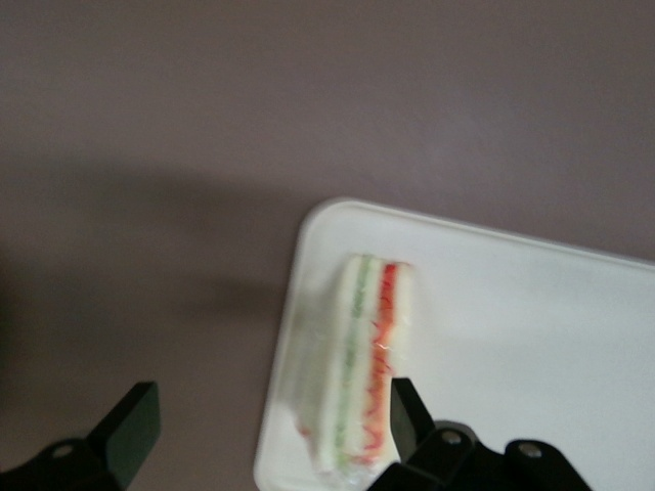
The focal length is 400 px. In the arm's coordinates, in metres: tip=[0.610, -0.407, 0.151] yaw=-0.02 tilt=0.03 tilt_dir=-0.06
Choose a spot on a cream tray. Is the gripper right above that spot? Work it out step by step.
Cream tray: pixel (512, 338)
Where the gripper would land: (308, 286)
Gap right in the picture ≈ 0.168 m
Gap up in the picture ≈ -0.048 m
Picture right, in the arm's axes = (cos(yaw), sin(yaw)) = (cos(-0.02), sin(-0.02)) = (1.000, -0.020)
Picture up, in the arm's axes = (-sin(yaw), cos(yaw)) = (0.020, 1.000)
Move = gap right · picture right + gap up · picture up = 0.168 · (1.000, -0.020) + (-0.048) · (0.020, 1.000) = (0.167, -0.051) m
Goal = tip + move = (0.610, -0.407) + (0.167, -0.051) = (0.777, -0.458) m
Length of the move = √(0.167² + (-0.051)²) = 0.175 m
Lined up (within 0.02 m)? 0.175 ≥ 0.02, so no
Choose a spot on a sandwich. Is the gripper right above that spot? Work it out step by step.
Sandwich: pixel (364, 358)
Where the gripper would land: (308, 286)
Gap right in the picture ≈ 0.040 m
Gap up in the picture ≈ -0.041 m
Picture right, in the arm's axes = (cos(yaw), sin(yaw)) = (cos(-0.02), sin(-0.02)) = (1.000, -0.020)
Picture up, in the arm's axes = (-sin(yaw), cos(yaw)) = (0.020, 1.000)
Move = gap right · picture right + gap up · picture up = 0.040 · (1.000, -0.020) + (-0.041) · (0.020, 1.000) = (0.039, -0.042) m
Goal = tip + move = (0.610, -0.407) + (0.039, -0.042) = (0.649, -0.449) m
Length of the move = √(0.039² + (-0.042)²) = 0.057 m
Lined up (within 0.02 m)? 0.057 ≥ 0.02, so no
